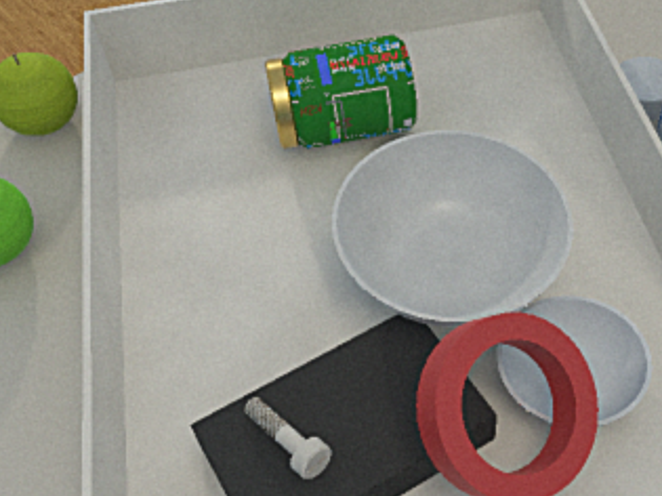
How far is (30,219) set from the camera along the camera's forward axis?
0.692 m

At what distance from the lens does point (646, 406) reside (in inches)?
22.56

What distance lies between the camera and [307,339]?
0.634 meters

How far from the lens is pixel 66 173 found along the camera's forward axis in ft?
2.506

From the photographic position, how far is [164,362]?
0.635m

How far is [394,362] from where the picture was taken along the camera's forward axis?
0.575m

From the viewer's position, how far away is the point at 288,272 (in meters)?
0.673
